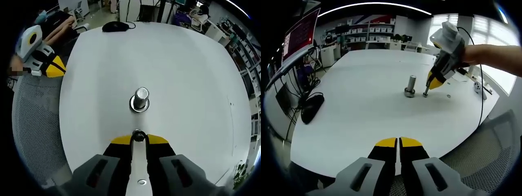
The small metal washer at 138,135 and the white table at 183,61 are 249 millimeters apart.
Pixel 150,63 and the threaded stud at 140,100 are 141 millimeters apart.
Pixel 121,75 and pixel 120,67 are 25 millimeters apart.
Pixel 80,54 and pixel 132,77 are 207 millimeters apart.
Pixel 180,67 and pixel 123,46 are 181 millimeters apart.
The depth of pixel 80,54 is 223 millimeters.
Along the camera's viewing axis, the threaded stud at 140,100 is 113 millimeters out.
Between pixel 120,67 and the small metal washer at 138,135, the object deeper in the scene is pixel 120,67.
